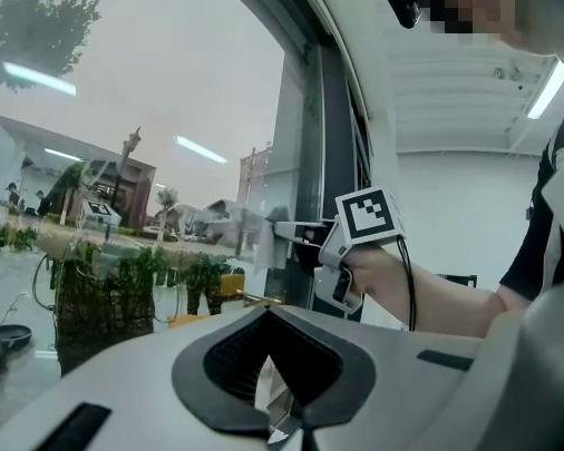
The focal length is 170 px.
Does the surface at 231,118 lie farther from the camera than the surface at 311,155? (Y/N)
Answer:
N
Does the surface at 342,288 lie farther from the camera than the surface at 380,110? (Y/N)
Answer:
N
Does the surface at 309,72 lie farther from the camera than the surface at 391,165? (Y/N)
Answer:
N
